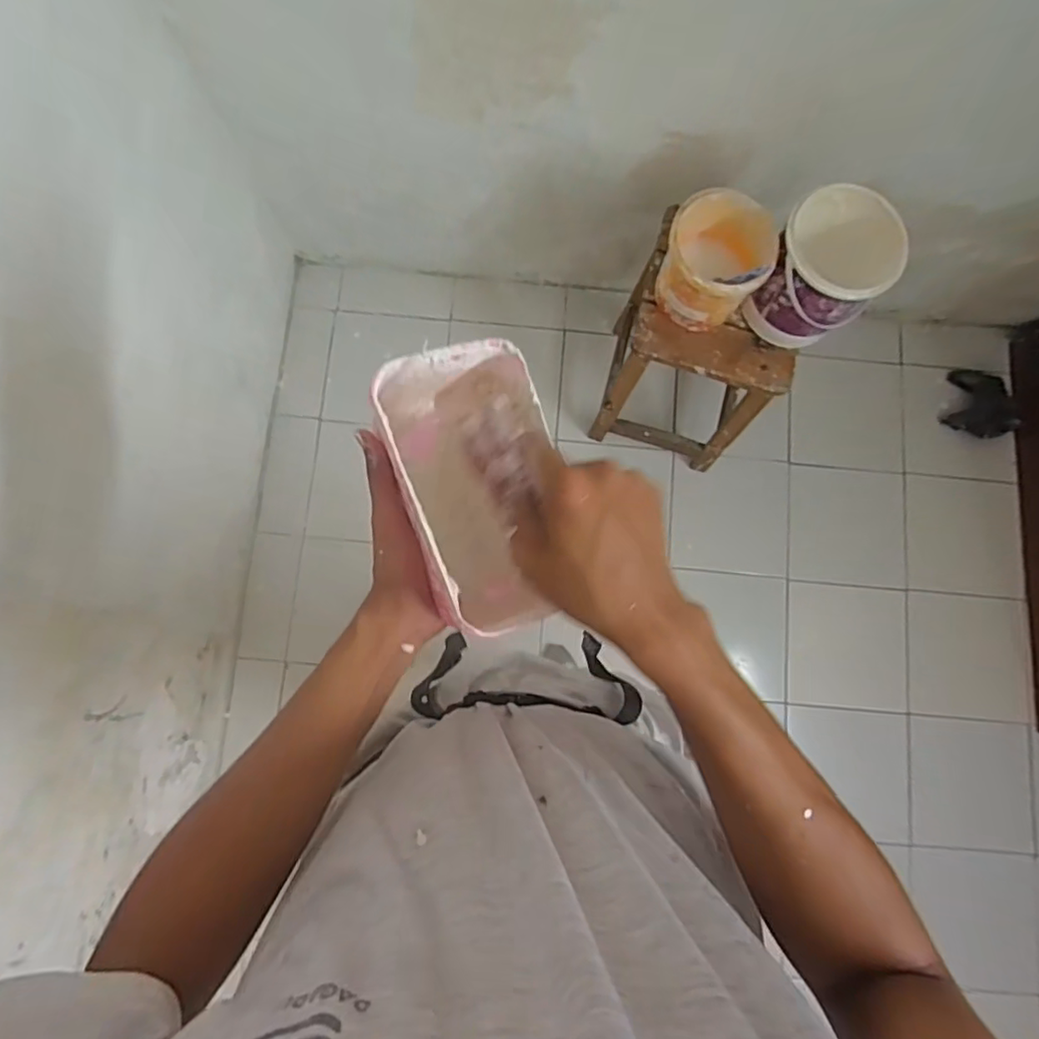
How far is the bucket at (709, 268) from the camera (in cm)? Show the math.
Endpoints: (716, 188), (716, 327)
Real size ≈ 22.7 cm
Size in pixels = 327 − 188 = 139 px
Focal length ≈ 620 px
Depth = focal length × real size ÷ size in pixels = 620 × 22.7 ÷ 139 = 101.3 cm
